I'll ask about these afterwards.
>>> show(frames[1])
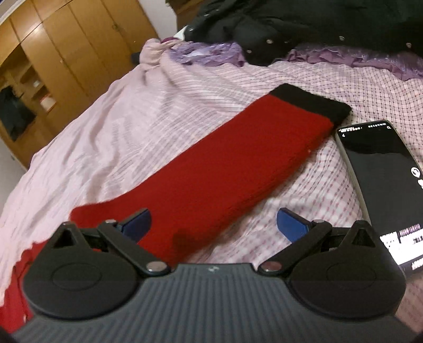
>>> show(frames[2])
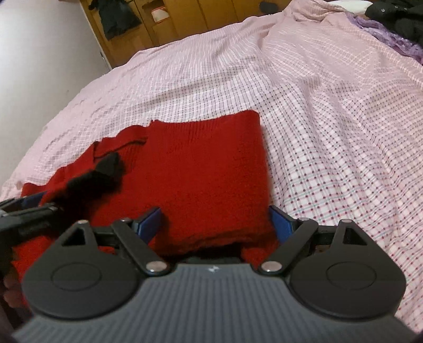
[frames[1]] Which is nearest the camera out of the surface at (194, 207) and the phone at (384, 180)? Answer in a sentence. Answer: The nearer one is the phone at (384, 180).
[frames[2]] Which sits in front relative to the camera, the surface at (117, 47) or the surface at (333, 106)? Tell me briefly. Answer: Looks like the surface at (333, 106).
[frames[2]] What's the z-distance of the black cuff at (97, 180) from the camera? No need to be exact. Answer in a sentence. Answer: I'd estimate 193 mm.
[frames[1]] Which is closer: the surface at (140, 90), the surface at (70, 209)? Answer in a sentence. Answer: It's the surface at (70, 209).
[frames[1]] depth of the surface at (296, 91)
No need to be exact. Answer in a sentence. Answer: The depth is 221 mm.
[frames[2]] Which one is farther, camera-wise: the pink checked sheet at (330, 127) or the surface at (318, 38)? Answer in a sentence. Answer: I think the surface at (318, 38).
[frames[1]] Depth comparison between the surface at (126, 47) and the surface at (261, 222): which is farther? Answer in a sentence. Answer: The surface at (126, 47) is the more distant one.
